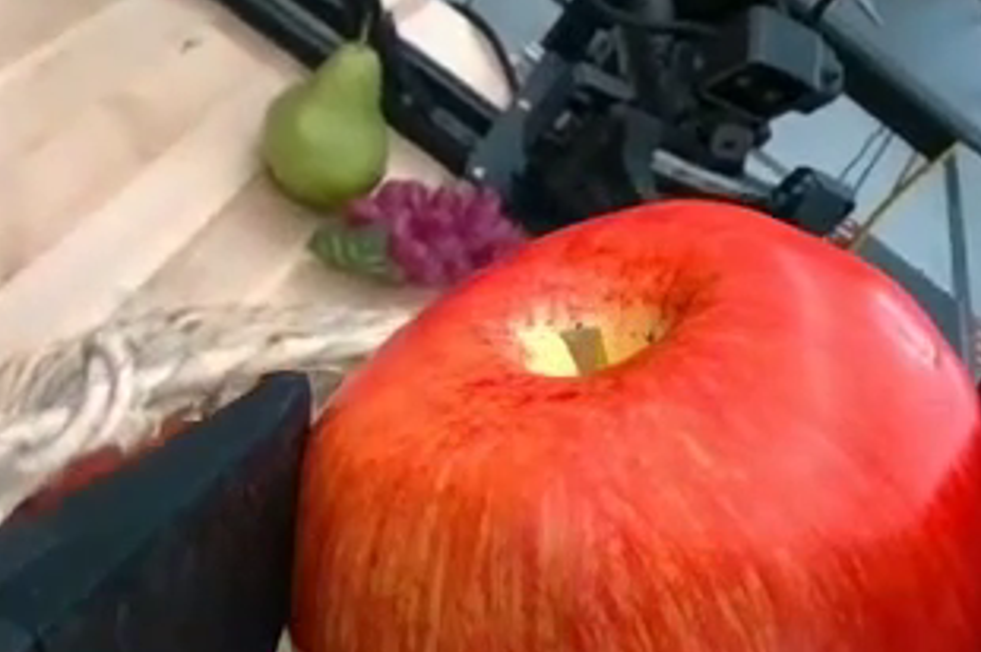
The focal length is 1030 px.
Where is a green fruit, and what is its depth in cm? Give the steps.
Position in the image: (327, 125)
Edge pixels: (325, 61), (325, 207)
Size in pixels = 207 - 61 = 146 px
Physical size: about 8.5 cm
Depth = focal length * physical size / size in pixels = 1030 * 8.5 / 146 = 60.0 cm
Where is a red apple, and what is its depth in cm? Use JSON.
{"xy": [656, 552], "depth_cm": 7.7}
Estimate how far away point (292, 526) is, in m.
0.10
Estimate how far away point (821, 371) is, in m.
0.09
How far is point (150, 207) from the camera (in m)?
0.56
